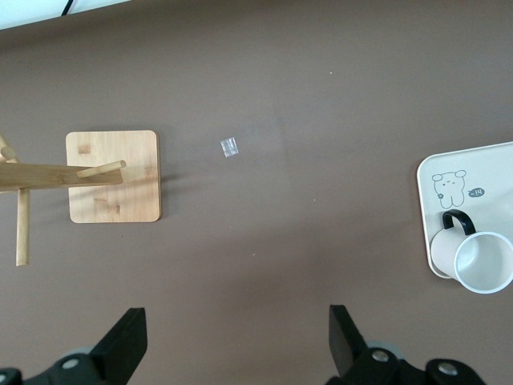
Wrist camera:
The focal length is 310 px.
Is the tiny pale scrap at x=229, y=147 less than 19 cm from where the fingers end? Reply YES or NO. NO
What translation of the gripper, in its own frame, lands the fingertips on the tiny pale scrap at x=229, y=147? left by 4.1 cm, then up by 11.3 cm, then forward by 38.5 cm
